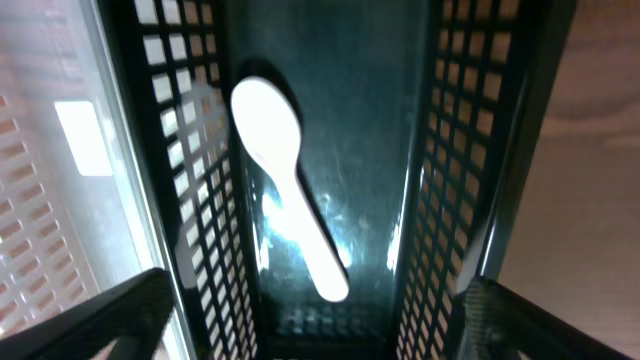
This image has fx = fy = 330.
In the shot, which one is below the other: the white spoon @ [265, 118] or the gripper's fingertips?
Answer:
the gripper's fingertips
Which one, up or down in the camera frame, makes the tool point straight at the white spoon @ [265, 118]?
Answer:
up
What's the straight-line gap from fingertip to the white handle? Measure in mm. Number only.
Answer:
122
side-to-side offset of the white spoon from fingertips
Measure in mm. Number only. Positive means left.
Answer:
29
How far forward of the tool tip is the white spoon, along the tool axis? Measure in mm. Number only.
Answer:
103
